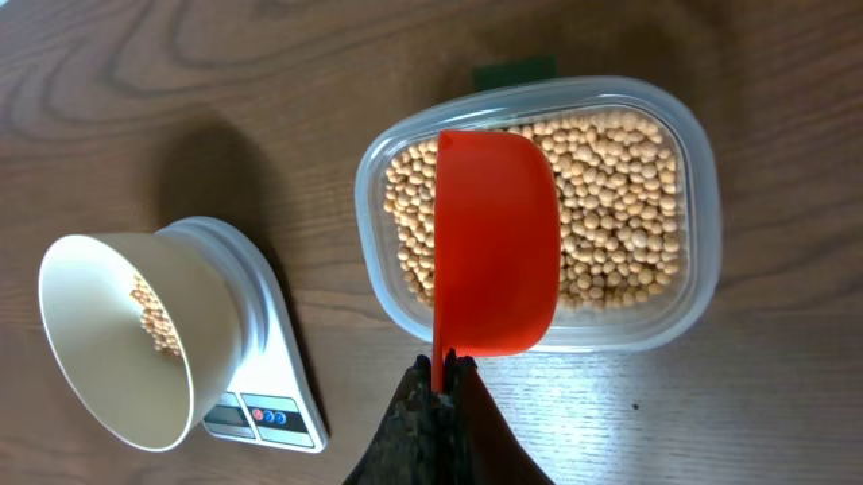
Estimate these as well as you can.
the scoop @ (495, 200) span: 5.4cm.
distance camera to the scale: 39.1cm.
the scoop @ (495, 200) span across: 2.9cm.
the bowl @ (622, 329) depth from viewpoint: 19.4cm.
